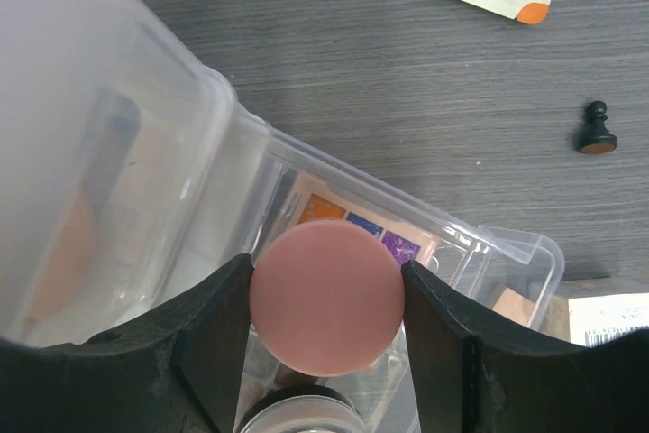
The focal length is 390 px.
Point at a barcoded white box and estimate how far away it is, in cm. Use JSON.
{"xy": [606, 307], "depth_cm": 21.4}
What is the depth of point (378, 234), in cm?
18.0
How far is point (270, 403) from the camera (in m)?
0.164
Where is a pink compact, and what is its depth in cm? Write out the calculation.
Pixel: (327, 281)
Edges: (326, 220), (326, 375)
Apparent span = 375 - 220 = 155 px
Actual span ~ 5.3 cm
Depth = focal length * actual span / apparent span = 390 * 5.3 / 155 = 13.3 cm
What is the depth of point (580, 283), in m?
0.246
